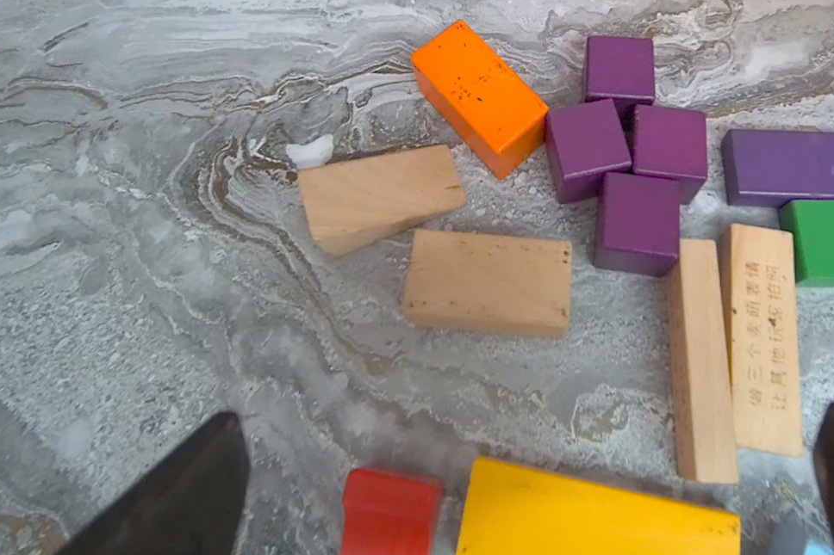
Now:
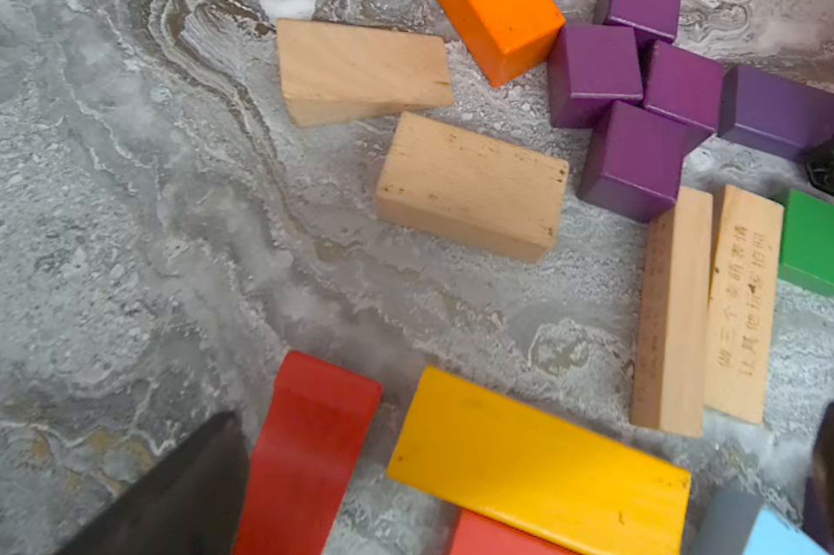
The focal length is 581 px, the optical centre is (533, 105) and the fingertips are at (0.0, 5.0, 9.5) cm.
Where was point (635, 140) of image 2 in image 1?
[629, 206]
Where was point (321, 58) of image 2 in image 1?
[340, 195]
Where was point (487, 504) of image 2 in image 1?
out of view
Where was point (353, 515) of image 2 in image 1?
out of view
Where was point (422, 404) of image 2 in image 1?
[475, 495]
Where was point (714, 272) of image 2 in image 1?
[731, 314]
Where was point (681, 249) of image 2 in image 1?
[692, 300]
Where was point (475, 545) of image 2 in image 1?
out of view
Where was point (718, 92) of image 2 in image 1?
[704, 139]
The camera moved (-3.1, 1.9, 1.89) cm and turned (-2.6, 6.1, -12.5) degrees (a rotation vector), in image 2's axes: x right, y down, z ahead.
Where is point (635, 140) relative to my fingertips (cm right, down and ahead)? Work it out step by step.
Match in image 1: (629, 206)
Lens distortion: small
Corrected for the turn = (629, 206) rotated by (2.6, -6.1, 12.5) degrees = (546, 190)
Parallax in x = 546 − 635 = -89 px
Pixels from centre = 546 − 533 = 13 px
Depth = (focal length × move right − pixels from centre × move ahead) ÷ parallax = (581 × (-3.1) − 13 × 1.89) ÷ (-89) = (-1801.1 − 24.57) ÷ (-89) = -1825.67 ÷ (-89) = 20.5 cm
Right of the camera = (x − centre x) × depth ÷ focal length = (635 − 533) × 20.5 ÷ 581 = 3.6 cm
Down from the camera = (y − centre y) × depth ÷ focal length = (140 − 105) × 20.5 ÷ 581 = 1.2 cm
Offset = (right, down, depth) − fingertips = (3.6, 1.2, 20.5) − (0.0, 5.0, 9.5) = (3.6, -3.8, 11.0) cm
Between the fingers? no
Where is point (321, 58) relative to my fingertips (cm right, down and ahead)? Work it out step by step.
Match in image 1: (340, 195)
Lens distortion: small
Corrected for the turn = (340, 195) rotated by (2.6, -6.1, 12.5) degrees = (257, 119)
Parallax in x = 257 − 321 = -64 px
Pixels from centre = 257 − 533 = -276 px
Depth = (focal length × move right − pixels from centre × move ahead) ÷ parallax = (581 × (-3.1) − (-276) × 1.89) ÷ (-64) = (-1801.1 − (-521.64)) ÷ (-64) = -1279.46 ÷ (-64) = 20.0 cm
Right of the camera = (x − centre x) × depth ÷ focal length = (321 − 533) × 20.0 ÷ 581 = -7.3 cm
Down from the camera = (y − centre y) × depth ÷ focal length = (58 − 105) × 20.0 ÷ 581 = -1.6 cm
Offset = (right, down, depth) − fingertips = (-7.3, -1.6, 20.0) − (0.0, 5.0, 9.5) = (-7.3, -6.6, 10.5) cm
Between the fingers? no
